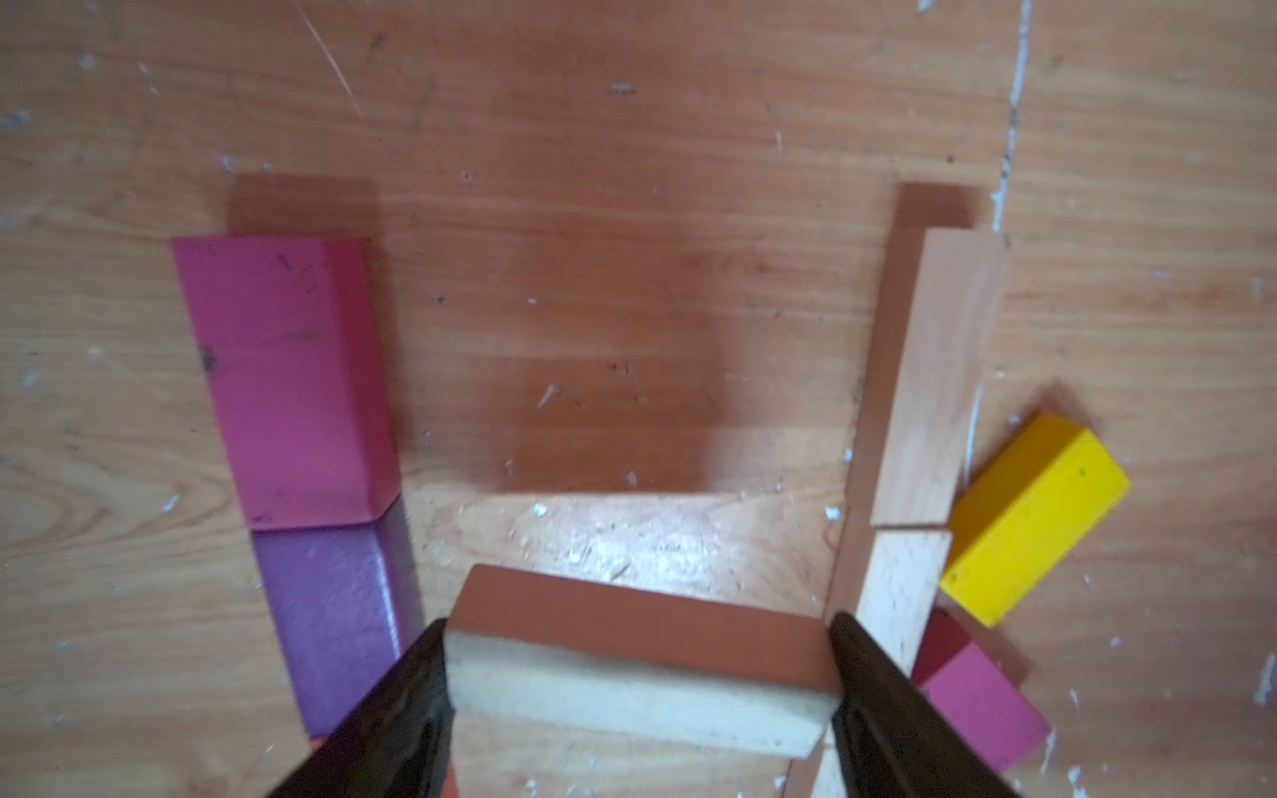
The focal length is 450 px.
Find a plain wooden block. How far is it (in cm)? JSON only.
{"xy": [561, 650], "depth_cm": 7.7}
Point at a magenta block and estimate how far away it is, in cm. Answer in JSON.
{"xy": [277, 294], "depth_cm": 9.0}
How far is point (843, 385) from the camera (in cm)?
12.9
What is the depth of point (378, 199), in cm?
10.1
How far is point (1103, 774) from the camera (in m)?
0.196
